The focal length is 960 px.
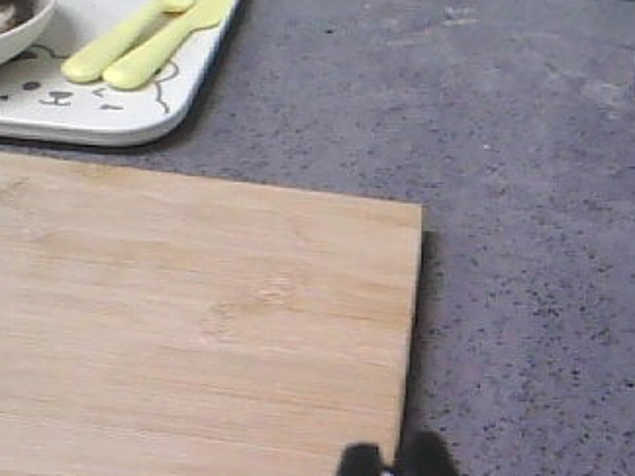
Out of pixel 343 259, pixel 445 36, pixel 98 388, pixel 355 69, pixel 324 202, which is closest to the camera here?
pixel 98 388

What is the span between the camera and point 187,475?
291 millimetres

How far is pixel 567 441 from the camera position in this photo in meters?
0.328

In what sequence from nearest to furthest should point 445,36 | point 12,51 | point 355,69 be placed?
point 12,51 < point 355,69 < point 445,36

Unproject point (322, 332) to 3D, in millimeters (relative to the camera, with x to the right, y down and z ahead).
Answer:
(2, 34, 347)

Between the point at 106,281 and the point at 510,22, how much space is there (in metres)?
0.387

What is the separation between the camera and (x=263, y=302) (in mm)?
360

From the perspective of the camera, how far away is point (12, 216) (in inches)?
15.72

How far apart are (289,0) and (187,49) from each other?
116 mm

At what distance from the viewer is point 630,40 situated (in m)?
0.634

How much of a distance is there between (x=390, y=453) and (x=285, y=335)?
65 mm

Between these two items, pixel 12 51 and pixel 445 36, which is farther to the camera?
pixel 445 36

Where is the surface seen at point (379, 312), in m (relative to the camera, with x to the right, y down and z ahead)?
(0.023, 0.028, 0.358)

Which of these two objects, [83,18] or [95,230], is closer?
[95,230]

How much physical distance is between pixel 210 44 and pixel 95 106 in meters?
0.083

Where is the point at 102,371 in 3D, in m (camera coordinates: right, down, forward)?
(-0.071, 0.044, 0.326)

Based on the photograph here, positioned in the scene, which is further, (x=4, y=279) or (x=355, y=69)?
(x=355, y=69)

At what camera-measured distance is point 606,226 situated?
1.455 feet

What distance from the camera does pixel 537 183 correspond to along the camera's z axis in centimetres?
47.3

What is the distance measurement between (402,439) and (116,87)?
28.2 centimetres

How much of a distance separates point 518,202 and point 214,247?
0.156m

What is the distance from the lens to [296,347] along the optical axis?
1.115 feet

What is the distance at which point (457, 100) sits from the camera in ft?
1.792
